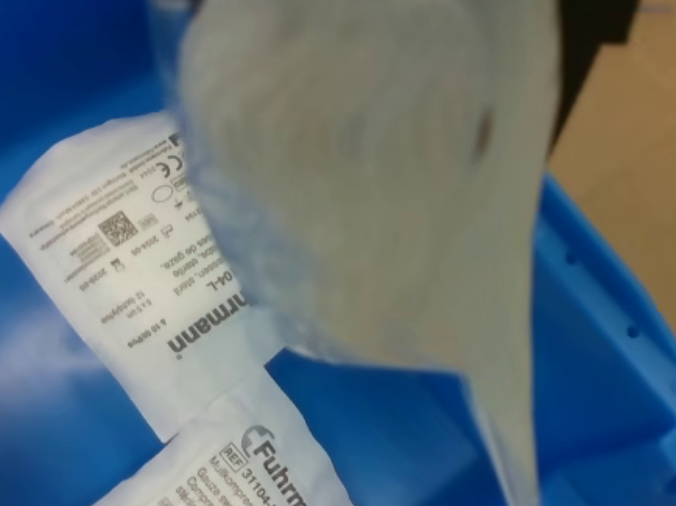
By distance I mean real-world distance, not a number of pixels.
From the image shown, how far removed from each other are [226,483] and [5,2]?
0.151 metres

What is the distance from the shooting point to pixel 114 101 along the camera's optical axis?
1.072 ft

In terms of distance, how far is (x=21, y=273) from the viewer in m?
0.300

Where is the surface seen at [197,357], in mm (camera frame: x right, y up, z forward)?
(-40, -29, 271)

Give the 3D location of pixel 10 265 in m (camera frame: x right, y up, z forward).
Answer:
(-0.101, -0.004, 0.301)

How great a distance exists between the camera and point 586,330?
20.6 centimetres

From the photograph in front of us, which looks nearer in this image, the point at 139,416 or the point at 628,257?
the point at 139,416

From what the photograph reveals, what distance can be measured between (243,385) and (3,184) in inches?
4.22

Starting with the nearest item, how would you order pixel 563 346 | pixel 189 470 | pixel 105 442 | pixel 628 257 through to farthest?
1. pixel 563 346
2. pixel 189 470
3. pixel 105 442
4. pixel 628 257

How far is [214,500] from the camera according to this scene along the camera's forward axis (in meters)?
0.253

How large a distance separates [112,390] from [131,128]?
8.0cm

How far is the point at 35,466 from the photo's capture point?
277 mm

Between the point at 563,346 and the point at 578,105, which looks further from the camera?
the point at 578,105

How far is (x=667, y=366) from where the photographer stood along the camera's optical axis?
0.654 feet

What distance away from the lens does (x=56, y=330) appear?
0.293 metres

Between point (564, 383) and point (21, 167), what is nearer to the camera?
point (564, 383)

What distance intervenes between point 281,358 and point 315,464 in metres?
0.043

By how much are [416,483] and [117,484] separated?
0.089m

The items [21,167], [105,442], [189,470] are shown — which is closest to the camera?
[189,470]

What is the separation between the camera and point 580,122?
1.229ft

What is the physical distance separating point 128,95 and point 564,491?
191mm

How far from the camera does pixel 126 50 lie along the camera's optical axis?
1.079ft

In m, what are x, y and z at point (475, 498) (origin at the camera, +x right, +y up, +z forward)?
(0.041, -0.073, 0.283)
